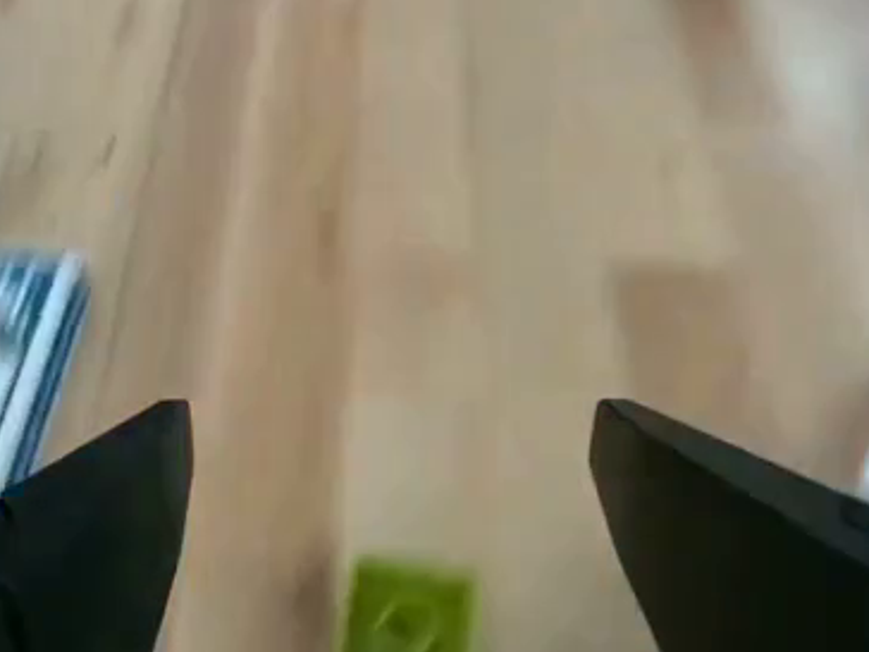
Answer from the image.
The lime brick within 5 centimeters of the fingers' ends? (yes/no) Answer: No
